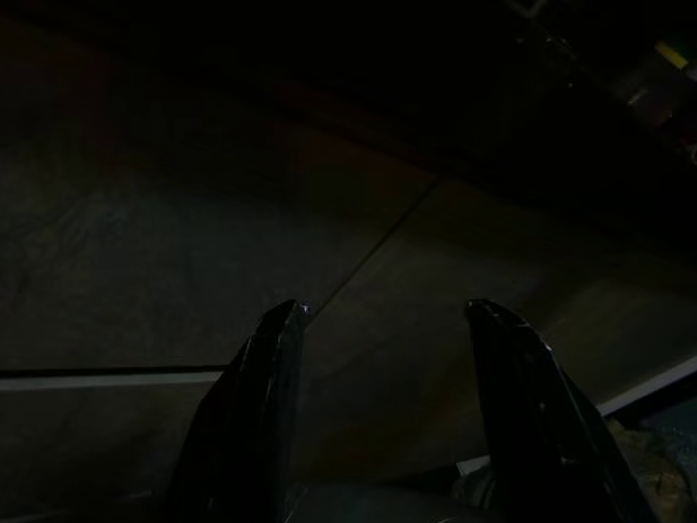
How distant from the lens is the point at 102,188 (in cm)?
15.0

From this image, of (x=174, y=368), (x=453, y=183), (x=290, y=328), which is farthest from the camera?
(x=174, y=368)

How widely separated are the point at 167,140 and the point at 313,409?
288mm

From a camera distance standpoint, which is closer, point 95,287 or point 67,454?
point 95,287

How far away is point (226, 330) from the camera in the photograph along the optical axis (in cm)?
24.4

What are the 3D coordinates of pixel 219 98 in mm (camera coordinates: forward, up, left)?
(137, 49, 38)

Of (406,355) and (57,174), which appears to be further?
(406,355)

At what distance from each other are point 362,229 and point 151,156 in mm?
100

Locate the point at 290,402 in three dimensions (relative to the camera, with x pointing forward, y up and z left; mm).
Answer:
(90, -27, 11)

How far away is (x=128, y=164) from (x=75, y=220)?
31 millimetres

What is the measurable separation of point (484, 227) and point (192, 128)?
16.6cm

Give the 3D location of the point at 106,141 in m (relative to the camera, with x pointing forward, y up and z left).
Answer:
(0.138, 0.036, 0.073)

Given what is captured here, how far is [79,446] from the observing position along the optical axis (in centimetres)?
28.7

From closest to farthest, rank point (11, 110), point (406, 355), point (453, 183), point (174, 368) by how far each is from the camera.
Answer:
point (11, 110) → point (453, 183) → point (174, 368) → point (406, 355)

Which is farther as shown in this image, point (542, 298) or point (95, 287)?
point (542, 298)

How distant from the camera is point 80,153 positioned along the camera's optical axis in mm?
138

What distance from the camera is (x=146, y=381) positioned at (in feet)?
0.837

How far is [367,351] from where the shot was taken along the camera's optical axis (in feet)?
1.084

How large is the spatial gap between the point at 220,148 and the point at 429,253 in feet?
0.459

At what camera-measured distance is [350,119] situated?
158mm

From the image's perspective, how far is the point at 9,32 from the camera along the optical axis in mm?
107

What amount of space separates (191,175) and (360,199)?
0.237 feet

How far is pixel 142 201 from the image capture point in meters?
0.160
